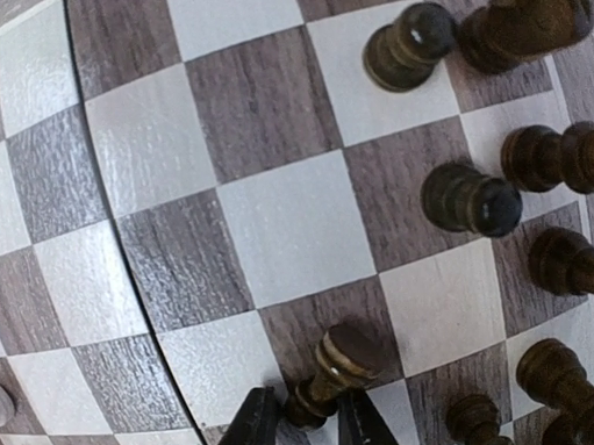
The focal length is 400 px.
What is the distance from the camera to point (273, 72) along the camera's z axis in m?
0.085

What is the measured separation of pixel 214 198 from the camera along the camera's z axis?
89mm

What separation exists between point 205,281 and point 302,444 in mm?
54

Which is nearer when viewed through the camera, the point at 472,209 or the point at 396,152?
the point at 472,209

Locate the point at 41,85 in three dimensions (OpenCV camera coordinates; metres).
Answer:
(-0.069, -0.035, 0.085)

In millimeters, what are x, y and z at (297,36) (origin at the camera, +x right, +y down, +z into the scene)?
(0, -43, 84)

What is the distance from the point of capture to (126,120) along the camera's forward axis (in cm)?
8.7

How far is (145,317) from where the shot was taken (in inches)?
3.70

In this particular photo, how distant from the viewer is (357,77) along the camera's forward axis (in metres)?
0.085

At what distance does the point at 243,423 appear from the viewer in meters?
0.077

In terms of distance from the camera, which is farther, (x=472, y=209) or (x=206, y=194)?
(x=206, y=194)

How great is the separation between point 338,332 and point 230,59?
0.066m

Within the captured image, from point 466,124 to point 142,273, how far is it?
0.285 feet

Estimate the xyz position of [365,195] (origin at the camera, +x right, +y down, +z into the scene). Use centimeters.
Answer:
(1.6, -0.6, 8.9)

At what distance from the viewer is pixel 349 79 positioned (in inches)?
3.35

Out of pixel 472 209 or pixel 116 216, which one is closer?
pixel 472 209

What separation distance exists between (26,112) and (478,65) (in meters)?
0.117

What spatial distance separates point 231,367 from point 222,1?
9.0 cm

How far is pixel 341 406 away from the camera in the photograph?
0.284 ft

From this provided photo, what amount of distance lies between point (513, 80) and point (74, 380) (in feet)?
0.480

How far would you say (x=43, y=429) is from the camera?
0.102 m
